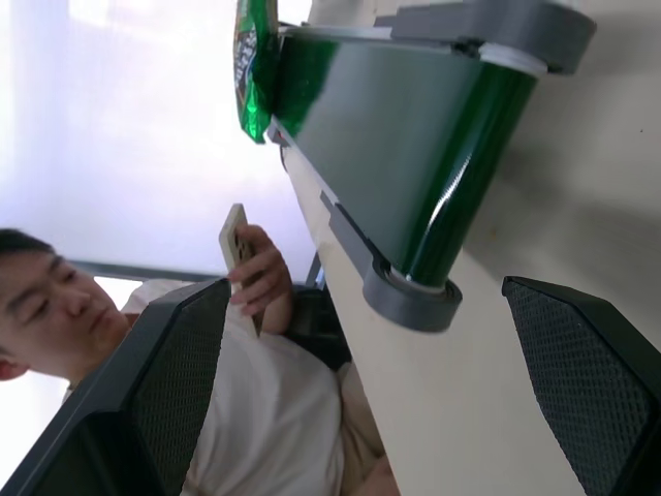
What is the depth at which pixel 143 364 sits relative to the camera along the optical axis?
63mm

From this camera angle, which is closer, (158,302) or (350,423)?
(158,302)

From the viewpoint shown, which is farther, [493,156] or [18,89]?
[18,89]

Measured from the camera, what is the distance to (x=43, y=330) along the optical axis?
1.861ft

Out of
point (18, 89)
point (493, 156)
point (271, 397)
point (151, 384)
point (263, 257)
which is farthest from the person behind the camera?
point (18, 89)

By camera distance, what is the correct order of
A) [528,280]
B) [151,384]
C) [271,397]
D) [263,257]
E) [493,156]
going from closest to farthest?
[151,384] → [528,280] → [493,156] → [263,257] → [271,397]

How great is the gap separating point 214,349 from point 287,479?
2.006ft

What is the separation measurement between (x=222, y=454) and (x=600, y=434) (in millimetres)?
607

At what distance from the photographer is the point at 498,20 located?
0.348ft

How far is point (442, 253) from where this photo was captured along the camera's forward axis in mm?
138

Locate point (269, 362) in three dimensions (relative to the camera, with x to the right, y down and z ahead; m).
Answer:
(-0.102, 0.187, 0.686)

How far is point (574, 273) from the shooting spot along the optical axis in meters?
0.149

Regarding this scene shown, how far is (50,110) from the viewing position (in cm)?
83.8

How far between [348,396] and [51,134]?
0.820 meters

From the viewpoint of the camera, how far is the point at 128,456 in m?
0.060

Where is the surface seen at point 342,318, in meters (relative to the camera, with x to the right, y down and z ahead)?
(0.012, 0.061, 0.370)

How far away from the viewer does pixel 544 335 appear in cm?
8.5

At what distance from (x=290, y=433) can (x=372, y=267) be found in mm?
571

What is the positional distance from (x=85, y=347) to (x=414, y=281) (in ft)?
2.024

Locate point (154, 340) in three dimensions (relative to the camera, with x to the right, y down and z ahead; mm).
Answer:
(-29, 15, 68)

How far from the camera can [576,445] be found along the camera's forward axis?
75 mm

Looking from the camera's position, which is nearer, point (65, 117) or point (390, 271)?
point (390, 271)
